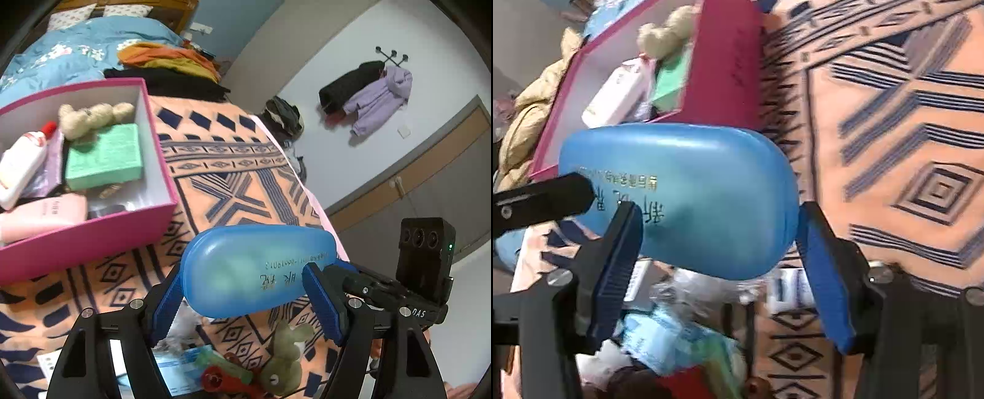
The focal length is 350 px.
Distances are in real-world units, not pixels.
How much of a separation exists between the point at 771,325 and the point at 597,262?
0.206 meters

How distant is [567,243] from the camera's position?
46.9cm

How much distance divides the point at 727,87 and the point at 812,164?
103 millimetres

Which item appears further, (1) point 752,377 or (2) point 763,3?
(2) point 763,3

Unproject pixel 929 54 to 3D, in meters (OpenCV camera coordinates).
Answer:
(0.166, -0.114, 0.247)

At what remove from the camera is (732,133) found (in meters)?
0.114

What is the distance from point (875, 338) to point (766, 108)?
0.988ft

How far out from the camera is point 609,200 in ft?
0.463

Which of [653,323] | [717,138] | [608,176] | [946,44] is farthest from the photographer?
[653,323]

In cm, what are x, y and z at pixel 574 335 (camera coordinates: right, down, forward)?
(-3.6, 3.3, 6.9)

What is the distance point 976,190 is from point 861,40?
183 mm

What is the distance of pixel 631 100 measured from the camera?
1.433 feet

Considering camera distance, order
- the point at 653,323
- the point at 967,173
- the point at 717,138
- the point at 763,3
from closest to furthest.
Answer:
the point at 717,138 → the point at 967,173 → the point at 653,323 → the point at 763,3

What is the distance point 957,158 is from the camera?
0.212 meters

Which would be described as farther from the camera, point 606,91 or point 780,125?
point 606,91

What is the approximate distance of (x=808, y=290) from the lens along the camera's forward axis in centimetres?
24.0

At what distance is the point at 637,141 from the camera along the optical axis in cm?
13.0

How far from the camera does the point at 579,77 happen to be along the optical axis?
1.593 ft

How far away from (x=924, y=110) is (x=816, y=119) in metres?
0.098

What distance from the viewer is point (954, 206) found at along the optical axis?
20.5cm

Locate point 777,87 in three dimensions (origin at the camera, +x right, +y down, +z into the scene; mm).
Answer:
(41, -113, 342)

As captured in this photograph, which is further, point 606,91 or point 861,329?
point 606,91

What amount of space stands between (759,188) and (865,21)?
0.920 ft
